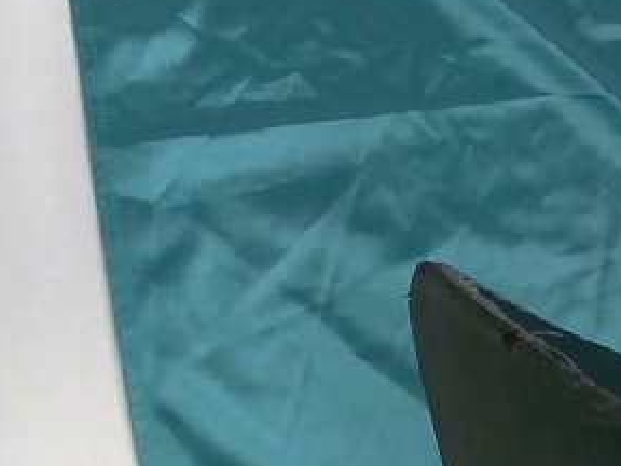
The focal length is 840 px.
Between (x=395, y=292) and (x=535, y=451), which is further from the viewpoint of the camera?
(x=395, y=292)

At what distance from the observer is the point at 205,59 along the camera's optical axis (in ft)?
1.176

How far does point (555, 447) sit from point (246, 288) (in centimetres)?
26.4

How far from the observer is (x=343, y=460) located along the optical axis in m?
0.373

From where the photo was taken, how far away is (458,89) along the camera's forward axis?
402 mm

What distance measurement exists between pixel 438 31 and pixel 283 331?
0.157 m

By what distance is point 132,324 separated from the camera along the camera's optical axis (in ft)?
1.122

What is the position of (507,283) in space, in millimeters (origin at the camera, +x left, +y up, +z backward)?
(-88, -23, -405)

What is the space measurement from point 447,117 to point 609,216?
94mm

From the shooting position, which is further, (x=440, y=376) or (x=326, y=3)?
(x=326, y=3)

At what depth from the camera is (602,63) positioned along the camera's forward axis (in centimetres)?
43.0

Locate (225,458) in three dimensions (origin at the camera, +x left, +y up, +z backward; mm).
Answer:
(36, -93, -353)

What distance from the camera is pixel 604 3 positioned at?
0.433 m

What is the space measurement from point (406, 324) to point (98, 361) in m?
0.137

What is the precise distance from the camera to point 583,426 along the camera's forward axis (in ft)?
0.311

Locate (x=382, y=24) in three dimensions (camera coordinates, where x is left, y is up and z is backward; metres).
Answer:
(-0.032, 0.095, -0.390)

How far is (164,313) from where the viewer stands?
1.138ft

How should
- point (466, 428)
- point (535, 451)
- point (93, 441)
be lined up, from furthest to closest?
point (93, 441) → point (466, 428) → point (535, 451)

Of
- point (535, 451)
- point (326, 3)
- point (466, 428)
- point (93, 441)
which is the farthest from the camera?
point (326, 3)

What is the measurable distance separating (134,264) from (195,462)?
85 millimetres

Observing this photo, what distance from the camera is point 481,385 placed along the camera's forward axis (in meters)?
0.123

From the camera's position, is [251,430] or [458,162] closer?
[251,430]

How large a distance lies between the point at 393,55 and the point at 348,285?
0.352 feet
